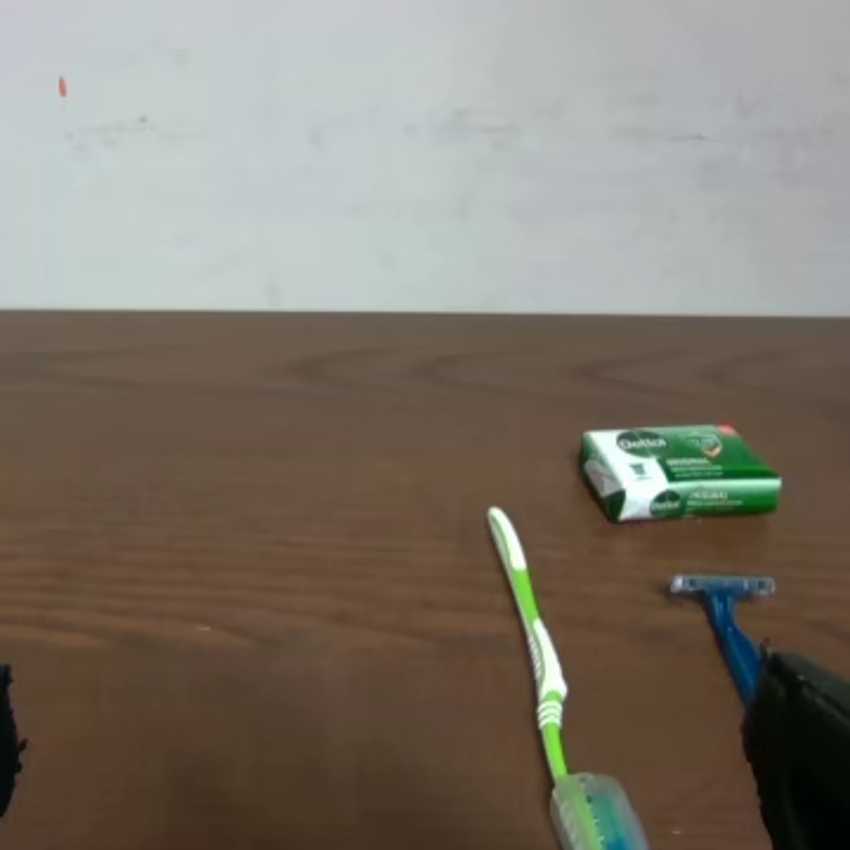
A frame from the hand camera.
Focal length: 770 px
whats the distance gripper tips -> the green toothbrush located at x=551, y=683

22.0 cm

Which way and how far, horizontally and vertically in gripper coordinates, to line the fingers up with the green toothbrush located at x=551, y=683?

Right 7.1 cm and down 14.5 cm

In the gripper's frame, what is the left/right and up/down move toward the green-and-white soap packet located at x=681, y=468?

Right 15.9 cm and down 11.7 cm

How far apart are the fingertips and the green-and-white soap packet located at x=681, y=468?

33.2 cm

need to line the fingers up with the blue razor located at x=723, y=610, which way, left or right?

Right

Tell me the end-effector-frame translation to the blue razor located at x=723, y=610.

Right 15.5 cm, down 14.5 cm and forward 19.2 cm

